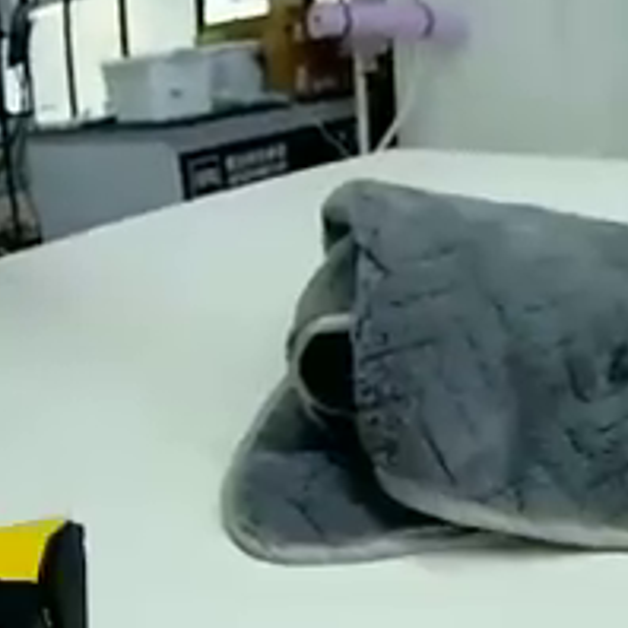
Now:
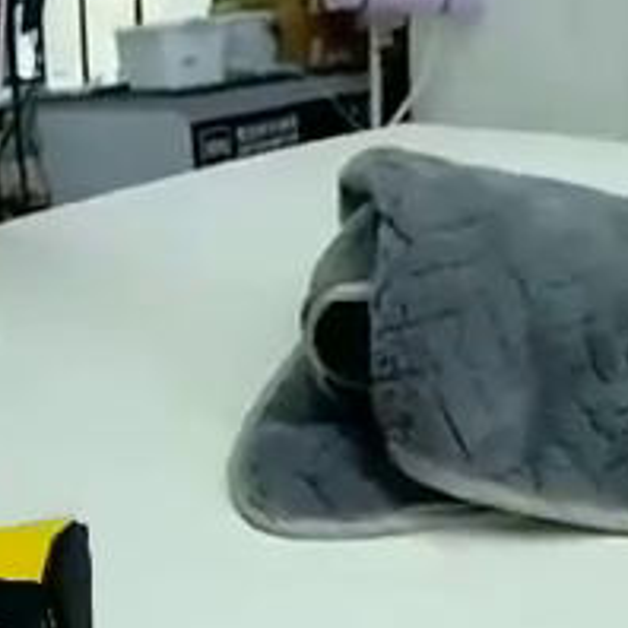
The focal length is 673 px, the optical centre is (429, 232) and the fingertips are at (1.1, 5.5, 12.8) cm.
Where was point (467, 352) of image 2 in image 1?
[448, 377]
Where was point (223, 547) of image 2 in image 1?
[216, 571]
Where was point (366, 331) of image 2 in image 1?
[349, 360]
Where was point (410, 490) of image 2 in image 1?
[398, 513]
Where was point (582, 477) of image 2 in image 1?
[564, 496]
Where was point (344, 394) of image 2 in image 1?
[331, 423]
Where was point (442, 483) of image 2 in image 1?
[428, 506]
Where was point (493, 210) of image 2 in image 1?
[469, 239]
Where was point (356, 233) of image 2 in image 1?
[338, 264]
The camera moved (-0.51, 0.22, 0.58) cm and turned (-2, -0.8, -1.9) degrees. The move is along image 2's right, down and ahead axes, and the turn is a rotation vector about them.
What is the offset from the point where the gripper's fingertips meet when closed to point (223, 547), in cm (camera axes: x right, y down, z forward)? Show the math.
Same point in image 1: (216, 571)
Lens distortion: too large to triangulate
Estimated depth ≈ 20.7 cm
Right of the camera ≈ -7.1 cm
Down from the camera ≈ 10.9 cm
From the fingertips = (right, down, depth) − fingertips = (-7.1, 10.9, 20.7) − (1.1, 5.5, 12.8) = (-8.2, 5.4, 7.9) cm
Between the fingers? no
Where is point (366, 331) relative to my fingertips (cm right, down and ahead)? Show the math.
Same point in image 1: (349, 360)
Lens distortion: too large to triangulate
Estimated depth ≈ 25.2 cm
Right of the camera = (x − centre x) × depth / focal length = (366 − 429) × 25.2 / 673 = -2.4 cm
Down from the camera = (y − centre y) × depth / focal length = (331 − 232) × 25.2 / 673 = 3.7 cm
From the fingertips = (right, down, depth) − fingertips = (-2.4, 3.7, 25.2) − (1.1, 5.5, 12.8) = (-3.5, -1.8, 12.4) cm
Between the fingers? no
